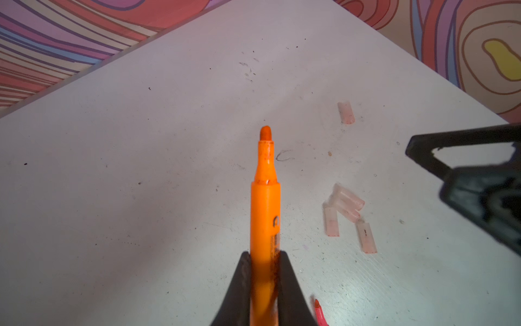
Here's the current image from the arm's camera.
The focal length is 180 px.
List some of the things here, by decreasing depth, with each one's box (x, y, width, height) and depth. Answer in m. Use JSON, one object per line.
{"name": "pink eraser", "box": [337, 101, 18, 23], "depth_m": 0.314}
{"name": "pink eraser", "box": [334, 184, 31, 27], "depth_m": 0.272}
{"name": "pink eraser", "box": [324, 207, 15, 30], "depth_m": 0.252}
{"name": "pink eraser", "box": [356, 221, 21, 33], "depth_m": 0.247}

